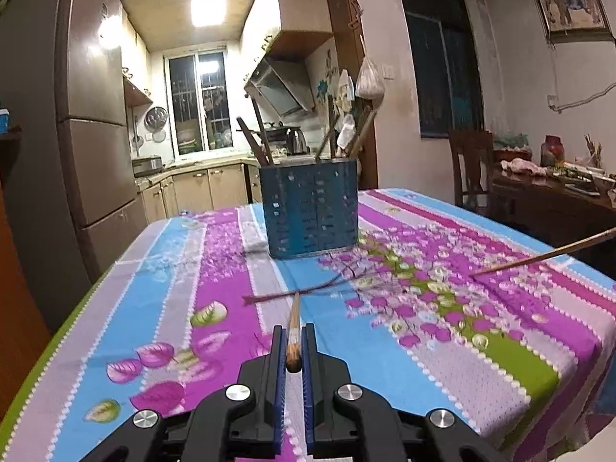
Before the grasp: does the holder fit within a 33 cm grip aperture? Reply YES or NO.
YES.
